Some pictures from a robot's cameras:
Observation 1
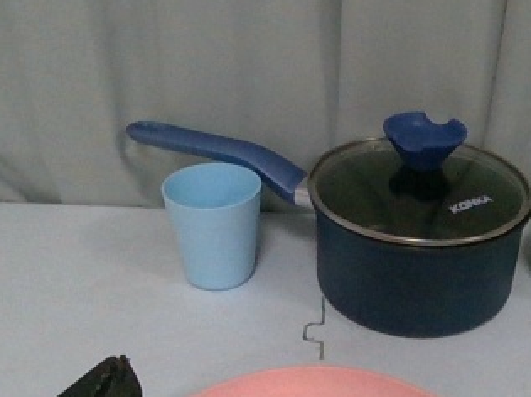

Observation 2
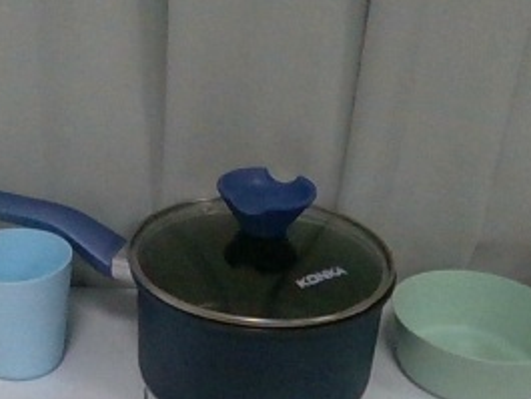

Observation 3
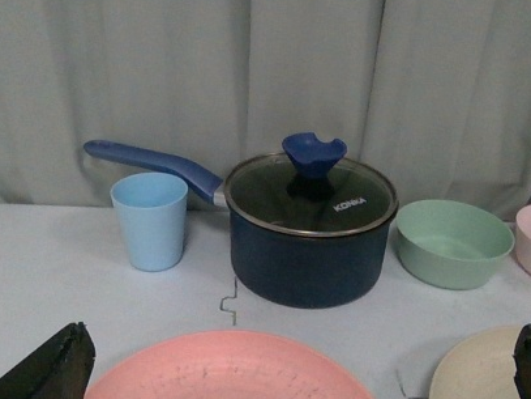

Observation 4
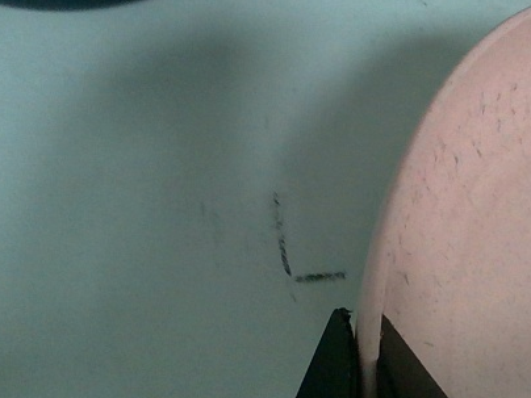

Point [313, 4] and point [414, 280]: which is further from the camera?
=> Point [313, 4] sits farther back.
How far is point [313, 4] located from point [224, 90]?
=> It comes to 55 millimeters.
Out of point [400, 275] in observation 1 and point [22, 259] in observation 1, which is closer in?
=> Point [400, 275] in observation 1 is closer to the camera.
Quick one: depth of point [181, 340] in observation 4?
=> Close to 153 millimeters.
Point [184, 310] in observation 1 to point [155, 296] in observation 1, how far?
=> Approximately 31 millimeters.
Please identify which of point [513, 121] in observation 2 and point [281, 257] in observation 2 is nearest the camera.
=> point [281, 257] in observation 2
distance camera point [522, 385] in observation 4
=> 132 millimeters, roughly.
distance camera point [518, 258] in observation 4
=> Looks like 142 millimeters.
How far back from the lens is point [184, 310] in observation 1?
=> Looks like 537 millimeters.
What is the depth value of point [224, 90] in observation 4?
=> About 186 millimeters.
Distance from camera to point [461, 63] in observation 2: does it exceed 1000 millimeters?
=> No.
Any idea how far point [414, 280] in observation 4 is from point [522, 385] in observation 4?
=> ~42 millimeters
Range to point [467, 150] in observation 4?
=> Roughly 140 millimeters.
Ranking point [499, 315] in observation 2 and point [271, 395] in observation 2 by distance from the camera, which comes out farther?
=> Point [499, 315] in observation 2, I'd say.
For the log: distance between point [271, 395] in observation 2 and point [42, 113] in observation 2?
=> About 248 millimeters apart.
